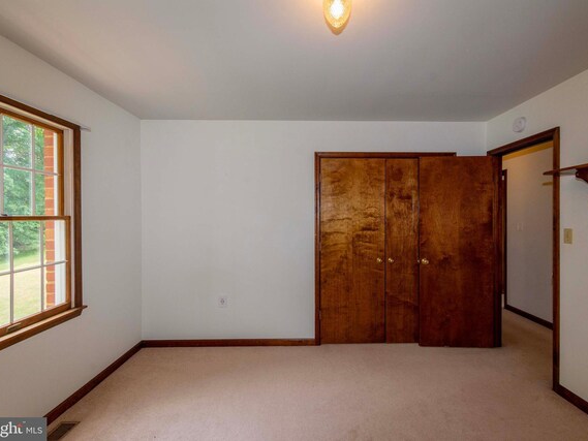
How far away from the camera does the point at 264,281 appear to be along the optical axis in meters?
3.09

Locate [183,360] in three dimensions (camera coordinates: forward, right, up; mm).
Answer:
(2759, -1057, -1352)

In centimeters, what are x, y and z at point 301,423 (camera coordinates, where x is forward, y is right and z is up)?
(188, 5, -136)

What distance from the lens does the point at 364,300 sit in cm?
302

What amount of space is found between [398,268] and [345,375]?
1222mm

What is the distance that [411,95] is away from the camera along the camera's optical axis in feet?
7.82

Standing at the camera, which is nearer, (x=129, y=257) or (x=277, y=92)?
(x=277, y=92)

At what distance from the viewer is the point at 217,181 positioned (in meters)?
3.09

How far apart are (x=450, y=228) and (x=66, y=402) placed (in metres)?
3.56

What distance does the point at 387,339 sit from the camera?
300 cm

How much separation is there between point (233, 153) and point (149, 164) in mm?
901

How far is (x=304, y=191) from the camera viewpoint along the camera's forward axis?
10.1 feet

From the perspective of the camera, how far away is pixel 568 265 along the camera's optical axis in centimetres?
206

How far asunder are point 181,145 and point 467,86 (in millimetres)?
2763

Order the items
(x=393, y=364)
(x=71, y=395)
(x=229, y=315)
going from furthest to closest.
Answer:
1. (x=229, y=315)
2. (x=393, y=364)
3. (x=71, y=395)

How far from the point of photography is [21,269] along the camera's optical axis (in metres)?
1.83

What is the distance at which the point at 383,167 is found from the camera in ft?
9.85

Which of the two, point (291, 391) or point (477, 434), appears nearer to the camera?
point (477, 434)

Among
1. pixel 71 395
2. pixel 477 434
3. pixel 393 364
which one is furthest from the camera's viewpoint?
pixel 393 364

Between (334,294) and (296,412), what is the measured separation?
4.13ft

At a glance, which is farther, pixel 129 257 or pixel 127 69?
pixel 129 257

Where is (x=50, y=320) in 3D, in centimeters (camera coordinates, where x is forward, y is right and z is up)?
(198, -164, -68)

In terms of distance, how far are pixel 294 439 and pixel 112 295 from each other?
198 cm
